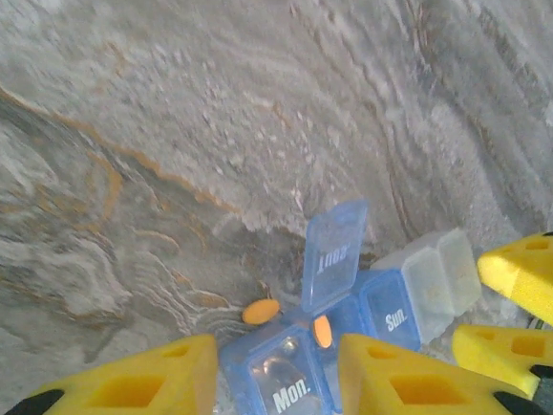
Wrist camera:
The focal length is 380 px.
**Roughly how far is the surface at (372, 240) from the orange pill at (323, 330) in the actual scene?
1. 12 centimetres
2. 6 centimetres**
2

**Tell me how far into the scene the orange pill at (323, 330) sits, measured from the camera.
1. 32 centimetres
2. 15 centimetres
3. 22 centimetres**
2

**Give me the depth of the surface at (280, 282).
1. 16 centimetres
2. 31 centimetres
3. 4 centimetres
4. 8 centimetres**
1

